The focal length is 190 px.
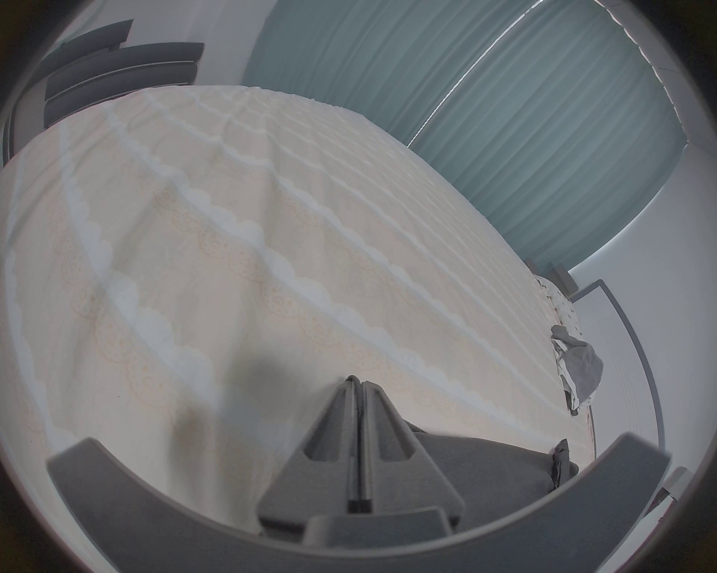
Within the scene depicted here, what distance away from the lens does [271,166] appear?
0.543 ft

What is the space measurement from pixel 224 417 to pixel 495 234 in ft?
3.475

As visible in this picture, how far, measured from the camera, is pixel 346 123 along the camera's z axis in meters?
0.511

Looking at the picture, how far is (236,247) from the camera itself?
0.356 feet

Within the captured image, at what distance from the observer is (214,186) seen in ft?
0.402

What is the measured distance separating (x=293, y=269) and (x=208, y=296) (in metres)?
0.055

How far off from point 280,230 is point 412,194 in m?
0.310

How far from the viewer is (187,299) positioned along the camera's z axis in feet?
0.260

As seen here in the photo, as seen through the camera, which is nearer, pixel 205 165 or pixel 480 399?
pixel 205 165

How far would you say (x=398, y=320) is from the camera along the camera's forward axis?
0.495 feet

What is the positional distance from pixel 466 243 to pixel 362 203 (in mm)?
274

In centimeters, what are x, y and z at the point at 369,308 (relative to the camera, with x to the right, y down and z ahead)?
(0.9, 1.6, 14.2)

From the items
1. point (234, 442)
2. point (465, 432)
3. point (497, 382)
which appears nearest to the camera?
point (234, 442)

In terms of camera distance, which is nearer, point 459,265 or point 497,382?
point 497,382

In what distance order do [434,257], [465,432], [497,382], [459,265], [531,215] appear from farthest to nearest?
[531,215] → [459,265] → [434,257] → [497,382] → [465,432]

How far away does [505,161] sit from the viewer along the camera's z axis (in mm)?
902

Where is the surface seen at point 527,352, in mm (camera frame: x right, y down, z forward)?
(315, 123, 279)

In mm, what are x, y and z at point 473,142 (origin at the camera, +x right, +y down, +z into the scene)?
(721, -902, 925)

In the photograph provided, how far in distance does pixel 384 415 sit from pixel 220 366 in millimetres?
75

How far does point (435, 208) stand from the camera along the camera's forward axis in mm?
390

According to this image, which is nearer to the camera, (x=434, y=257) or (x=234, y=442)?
(x=234, y=442)

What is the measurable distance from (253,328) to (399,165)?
1.742 feet

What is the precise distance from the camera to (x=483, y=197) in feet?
3.651
